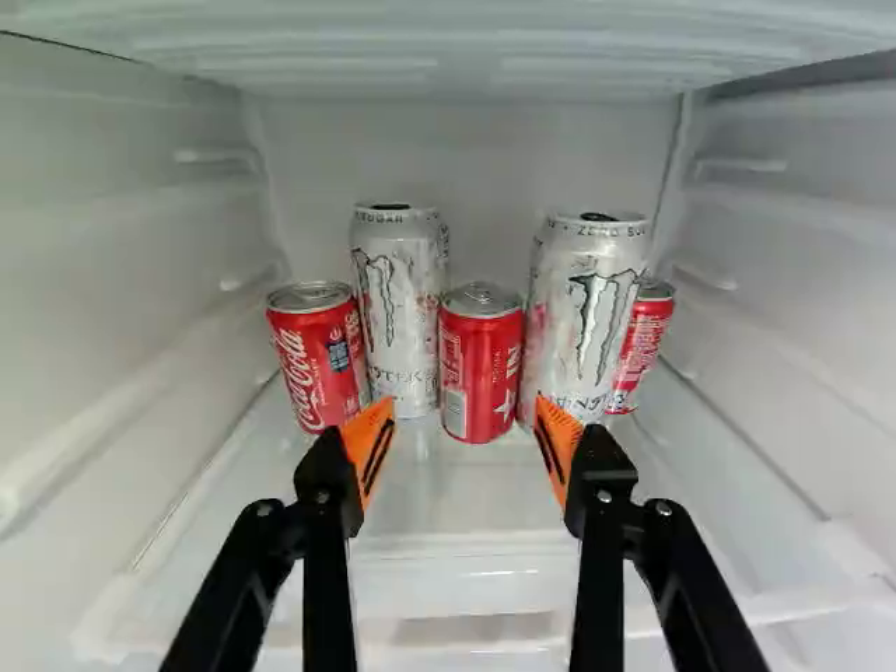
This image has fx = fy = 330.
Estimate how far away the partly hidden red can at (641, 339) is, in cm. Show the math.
Physical size ≈ 10.7 cm
Edges: (614, 414), (662, 282)
Apparent size = √((662 - 614)² + (414 - 282)²) = 140 px
Depth = focal length × physical size / apparent size = 330 × 10.7 / 140 = 25.2 cm
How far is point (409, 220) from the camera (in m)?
0.20
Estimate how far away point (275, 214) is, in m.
0.30
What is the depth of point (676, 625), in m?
0.09
